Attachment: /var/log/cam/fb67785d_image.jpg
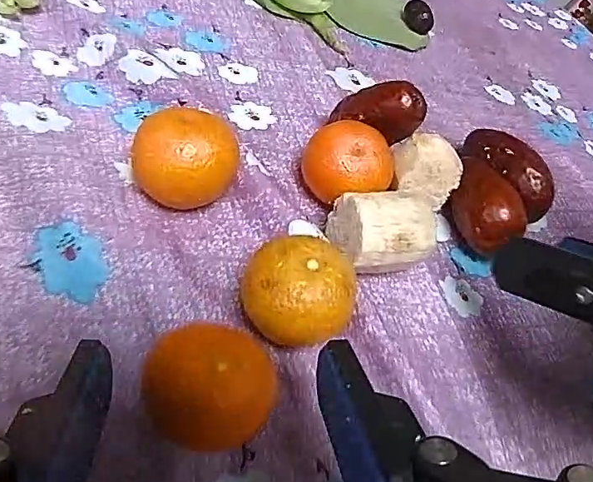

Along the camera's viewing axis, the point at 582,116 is 33.0 centimeters out.
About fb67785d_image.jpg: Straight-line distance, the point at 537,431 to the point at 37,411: 16.3 centimeters.
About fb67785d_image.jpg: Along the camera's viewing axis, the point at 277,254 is 14.2 centimeters out.
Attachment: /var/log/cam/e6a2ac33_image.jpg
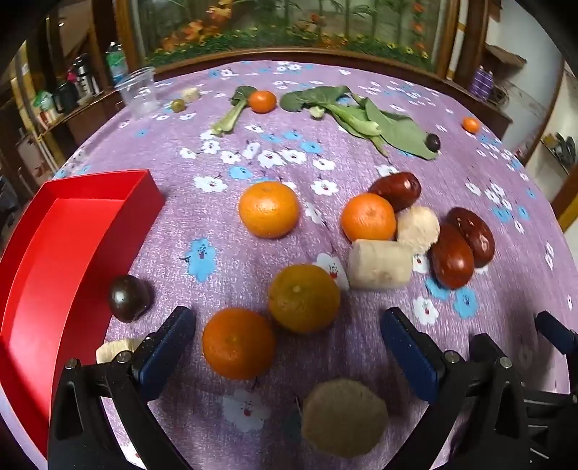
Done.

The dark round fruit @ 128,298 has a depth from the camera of 9.4 centimeters.
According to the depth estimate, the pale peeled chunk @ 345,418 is 5.9 centimeters from the camera.
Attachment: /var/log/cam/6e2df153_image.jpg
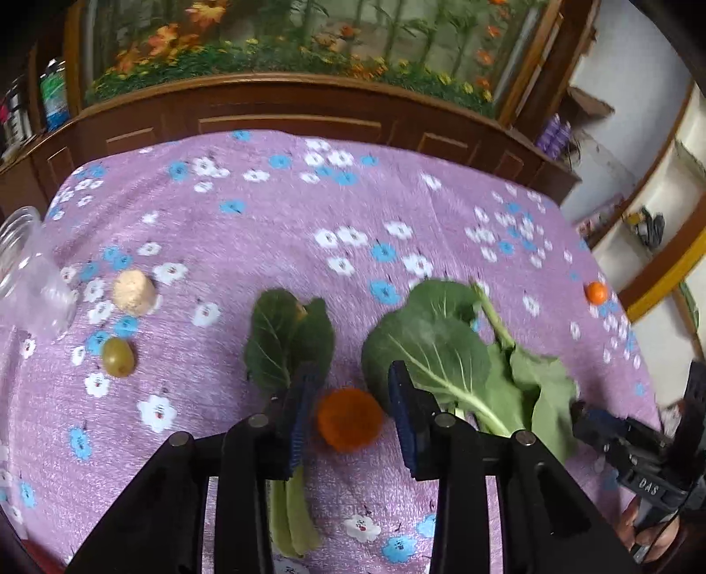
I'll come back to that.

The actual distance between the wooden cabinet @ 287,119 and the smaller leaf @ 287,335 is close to 91.5 centimeters.
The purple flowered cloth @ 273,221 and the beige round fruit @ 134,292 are 13.0 centimeters apart.
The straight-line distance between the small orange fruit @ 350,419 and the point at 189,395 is 9.3 centimeters.
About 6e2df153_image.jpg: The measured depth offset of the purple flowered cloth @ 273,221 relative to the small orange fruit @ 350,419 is 9.7 centimeters.
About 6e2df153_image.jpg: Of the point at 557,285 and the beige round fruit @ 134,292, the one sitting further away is the point at 557,285.
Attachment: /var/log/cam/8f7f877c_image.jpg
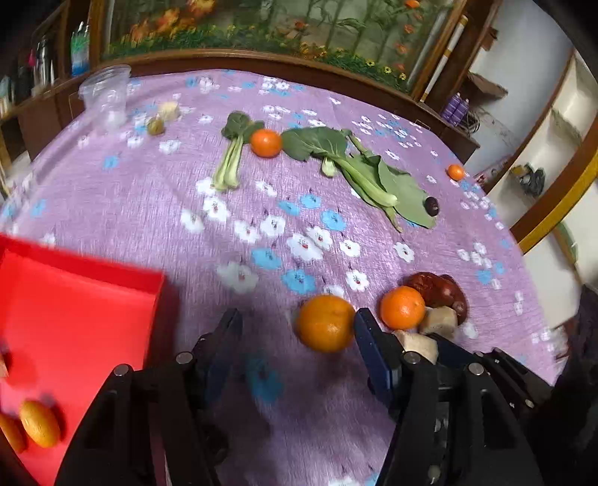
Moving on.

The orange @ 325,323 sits 11.8 centimeters from the camera.
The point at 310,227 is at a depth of 19.0 centimeters.
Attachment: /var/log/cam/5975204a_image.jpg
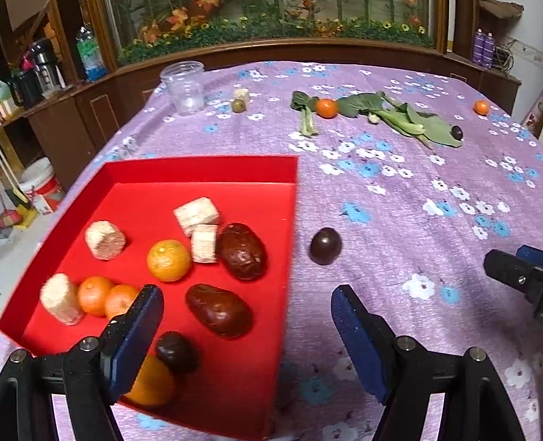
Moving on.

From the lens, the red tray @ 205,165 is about 27.1 centimeters away.
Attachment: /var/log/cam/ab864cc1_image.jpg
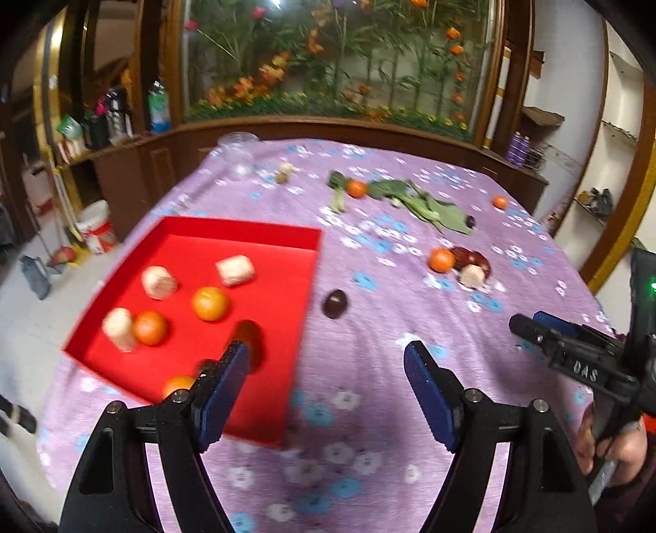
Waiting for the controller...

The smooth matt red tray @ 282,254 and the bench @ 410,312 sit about 16.4 centimeters from each other.
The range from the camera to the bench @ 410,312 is 25.6 centimeters.
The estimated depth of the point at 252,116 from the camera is 111.4 centimeters.
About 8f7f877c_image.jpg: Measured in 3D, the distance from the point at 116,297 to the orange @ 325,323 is 13.4 centimeters.
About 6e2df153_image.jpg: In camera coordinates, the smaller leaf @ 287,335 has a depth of 15.4 centimeters.
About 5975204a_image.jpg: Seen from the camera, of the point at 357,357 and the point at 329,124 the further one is the point at 329,124.
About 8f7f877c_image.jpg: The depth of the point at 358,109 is 41.8 centimeters.
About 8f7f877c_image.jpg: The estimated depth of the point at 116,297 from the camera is 11.3 centimeters.
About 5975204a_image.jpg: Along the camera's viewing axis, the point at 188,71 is 38.9 centimeters out.
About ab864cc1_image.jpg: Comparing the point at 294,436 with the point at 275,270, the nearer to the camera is the point at 294,436.
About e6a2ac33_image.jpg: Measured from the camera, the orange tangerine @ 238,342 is 8.1 centimeters away.
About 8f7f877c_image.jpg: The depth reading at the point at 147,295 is 12.1 centimeters.
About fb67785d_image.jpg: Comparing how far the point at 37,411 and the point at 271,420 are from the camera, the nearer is the point at 37,411.
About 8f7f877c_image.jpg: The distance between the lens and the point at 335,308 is 12.4 centimeters.
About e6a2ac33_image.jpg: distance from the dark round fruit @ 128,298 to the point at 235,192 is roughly 10.6 centimeters
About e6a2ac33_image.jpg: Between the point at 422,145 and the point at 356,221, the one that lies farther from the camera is the point at 422,145.
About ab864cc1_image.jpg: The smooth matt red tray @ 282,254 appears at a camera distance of 30.3 centimeters.
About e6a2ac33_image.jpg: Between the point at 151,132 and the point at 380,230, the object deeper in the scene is the point at 151,132.
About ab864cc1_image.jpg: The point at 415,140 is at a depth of 120.1 centimeters.
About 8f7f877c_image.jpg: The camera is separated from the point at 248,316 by 13.5 centimeters.
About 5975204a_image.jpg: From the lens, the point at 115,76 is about 107.1 centimeters away.
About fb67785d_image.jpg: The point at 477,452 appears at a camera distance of 15.1 centimeters.
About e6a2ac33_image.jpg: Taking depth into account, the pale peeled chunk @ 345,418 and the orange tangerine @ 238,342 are 5.1 centimeters apart.
